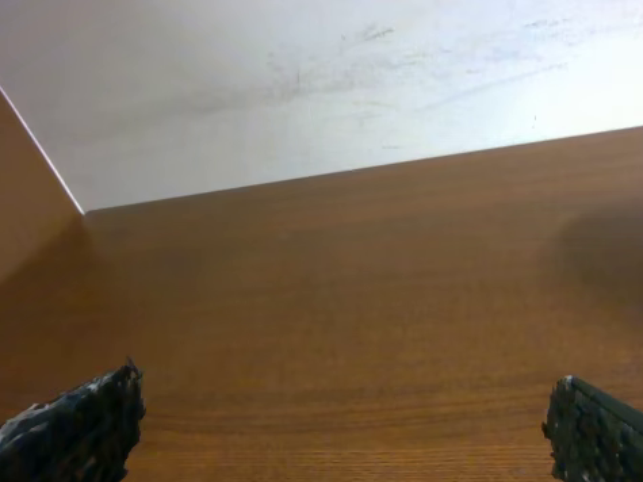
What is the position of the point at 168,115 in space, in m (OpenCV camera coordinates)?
(-0.216, -0.178, 0.639)

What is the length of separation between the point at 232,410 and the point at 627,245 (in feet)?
1.136

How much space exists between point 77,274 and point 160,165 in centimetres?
20.5

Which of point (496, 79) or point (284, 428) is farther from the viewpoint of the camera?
point (496, 79)

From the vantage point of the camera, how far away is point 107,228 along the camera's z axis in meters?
0.676

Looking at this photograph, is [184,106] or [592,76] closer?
[592,76]

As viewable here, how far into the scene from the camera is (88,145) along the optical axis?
2.256 feet

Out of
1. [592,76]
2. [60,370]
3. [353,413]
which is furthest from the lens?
[592,76]

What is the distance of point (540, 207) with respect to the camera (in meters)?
0.435

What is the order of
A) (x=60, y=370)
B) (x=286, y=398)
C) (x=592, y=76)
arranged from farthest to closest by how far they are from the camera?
(x=592, y=76) → (x=60, y=370) → (x=286, y=398)

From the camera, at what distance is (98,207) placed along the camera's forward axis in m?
0.747

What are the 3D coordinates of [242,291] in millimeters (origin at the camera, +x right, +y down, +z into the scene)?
(-77, 50, 442)

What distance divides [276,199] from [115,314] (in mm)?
248

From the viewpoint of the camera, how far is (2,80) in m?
0.654

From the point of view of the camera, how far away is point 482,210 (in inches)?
18.02

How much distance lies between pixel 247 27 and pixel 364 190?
25.1cm

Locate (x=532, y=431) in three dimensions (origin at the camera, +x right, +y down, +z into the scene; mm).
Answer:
(123, 111, 246)

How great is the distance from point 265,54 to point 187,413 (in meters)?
0.440

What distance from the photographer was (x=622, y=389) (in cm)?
25.2

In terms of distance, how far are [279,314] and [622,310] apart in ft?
0.892

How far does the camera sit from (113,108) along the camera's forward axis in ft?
2.131

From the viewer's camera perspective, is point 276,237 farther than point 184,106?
No

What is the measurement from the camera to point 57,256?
0.627 m
